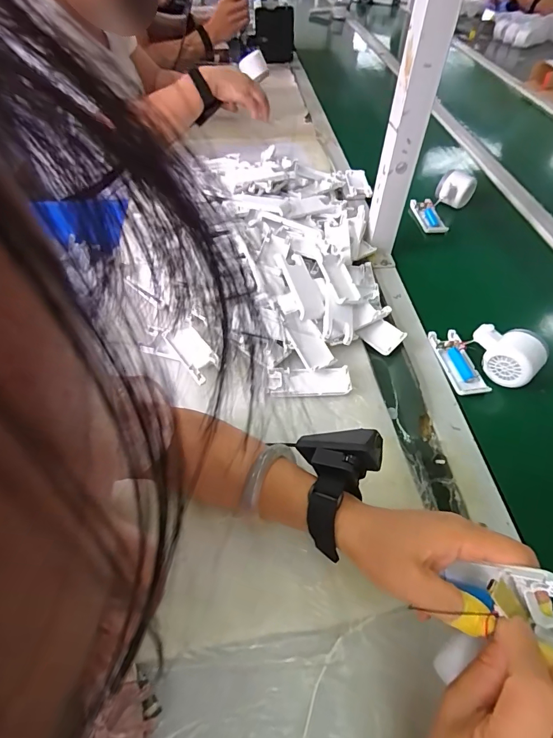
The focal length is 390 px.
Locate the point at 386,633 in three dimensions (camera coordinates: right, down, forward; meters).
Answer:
(0.090, 0.217, 0.317)

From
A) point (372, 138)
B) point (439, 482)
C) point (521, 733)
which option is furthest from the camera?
point (372, 138)

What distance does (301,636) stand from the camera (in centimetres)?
31.7

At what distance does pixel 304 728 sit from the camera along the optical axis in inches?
11.20

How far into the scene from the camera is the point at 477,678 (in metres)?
0.222

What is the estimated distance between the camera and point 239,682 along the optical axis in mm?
302

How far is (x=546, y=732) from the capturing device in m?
0.179

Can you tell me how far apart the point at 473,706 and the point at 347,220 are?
59.9 cm

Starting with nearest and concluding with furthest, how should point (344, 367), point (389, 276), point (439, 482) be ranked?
point (439, 482), point (344, 367), point (389, 276)

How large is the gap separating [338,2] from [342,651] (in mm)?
2808

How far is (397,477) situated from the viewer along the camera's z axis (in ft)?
1.346

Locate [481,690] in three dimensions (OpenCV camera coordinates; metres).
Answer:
(0.115, 0.180, 0.217)

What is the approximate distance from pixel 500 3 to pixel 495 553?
2.582m

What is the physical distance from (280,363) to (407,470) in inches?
7.61

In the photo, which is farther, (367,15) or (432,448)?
(367,15)

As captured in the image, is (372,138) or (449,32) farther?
(372,138)

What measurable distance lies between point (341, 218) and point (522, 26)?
5.130ft

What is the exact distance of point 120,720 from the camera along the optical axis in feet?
0.817

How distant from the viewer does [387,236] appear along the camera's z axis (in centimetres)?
61.9

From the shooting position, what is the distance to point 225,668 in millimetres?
306

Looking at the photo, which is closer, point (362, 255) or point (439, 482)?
point (439, 482)

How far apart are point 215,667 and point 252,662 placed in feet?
0.097

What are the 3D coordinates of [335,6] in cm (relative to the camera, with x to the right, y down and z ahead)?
(31.8, -194.9, 208.1)
